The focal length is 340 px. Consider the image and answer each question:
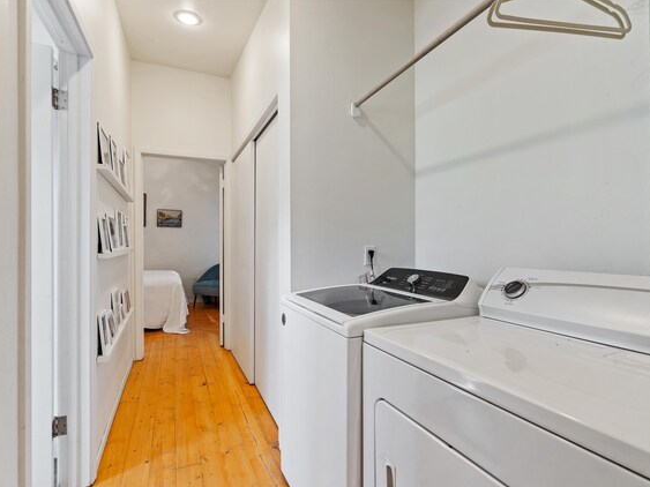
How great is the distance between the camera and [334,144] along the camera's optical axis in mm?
1713

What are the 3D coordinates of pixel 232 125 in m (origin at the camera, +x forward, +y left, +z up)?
(3.36, 0.92, 1.18)

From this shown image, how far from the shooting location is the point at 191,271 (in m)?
6.36

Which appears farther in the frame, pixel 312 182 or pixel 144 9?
pixel 144 9

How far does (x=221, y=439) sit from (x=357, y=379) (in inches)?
53.8

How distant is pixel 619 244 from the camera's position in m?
1.08

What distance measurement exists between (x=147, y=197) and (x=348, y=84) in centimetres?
548

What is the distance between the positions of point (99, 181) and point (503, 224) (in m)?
2.00

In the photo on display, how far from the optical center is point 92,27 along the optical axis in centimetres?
163

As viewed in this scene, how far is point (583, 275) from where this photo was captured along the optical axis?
3.25ft

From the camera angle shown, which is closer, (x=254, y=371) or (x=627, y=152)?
(x=627, y=152)

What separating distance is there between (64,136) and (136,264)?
190cm

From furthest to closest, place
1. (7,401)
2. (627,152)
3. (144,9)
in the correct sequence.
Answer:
(144,9) > (627,152) > (7,401)

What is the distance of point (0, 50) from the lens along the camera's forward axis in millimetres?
775

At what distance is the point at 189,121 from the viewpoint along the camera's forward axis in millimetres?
3310

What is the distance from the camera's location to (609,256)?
1.11m

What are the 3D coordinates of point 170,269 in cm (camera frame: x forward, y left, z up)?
(623, 287, -48)

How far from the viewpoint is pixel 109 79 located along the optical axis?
6.65 ft

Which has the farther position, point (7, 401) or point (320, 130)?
point (320, 130)

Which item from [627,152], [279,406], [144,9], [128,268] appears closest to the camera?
[627,152]

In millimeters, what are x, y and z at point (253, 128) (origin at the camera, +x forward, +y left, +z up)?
(2452, 521, 832)

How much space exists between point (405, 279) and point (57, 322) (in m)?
1.54

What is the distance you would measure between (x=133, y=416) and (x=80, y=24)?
2.19 m
